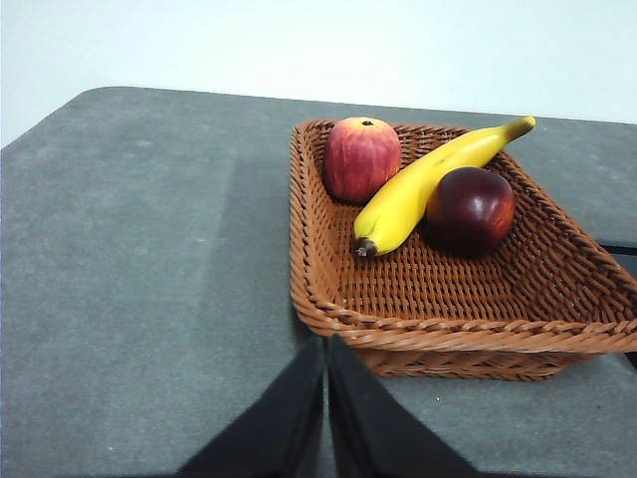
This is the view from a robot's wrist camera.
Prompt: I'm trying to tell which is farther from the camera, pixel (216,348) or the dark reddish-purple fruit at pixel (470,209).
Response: the dark reddish-purple fruit at pixel (470,209)

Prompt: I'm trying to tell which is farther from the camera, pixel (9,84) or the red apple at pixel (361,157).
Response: pixel (9,84)

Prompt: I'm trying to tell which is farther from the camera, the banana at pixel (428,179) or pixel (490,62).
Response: pixel (490,62)

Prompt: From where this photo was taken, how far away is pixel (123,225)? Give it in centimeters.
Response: about 37.2 centimeters

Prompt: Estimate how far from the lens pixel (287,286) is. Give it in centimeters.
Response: about 32.6 centimeters

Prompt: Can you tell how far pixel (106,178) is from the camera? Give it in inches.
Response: about 17.2 inches

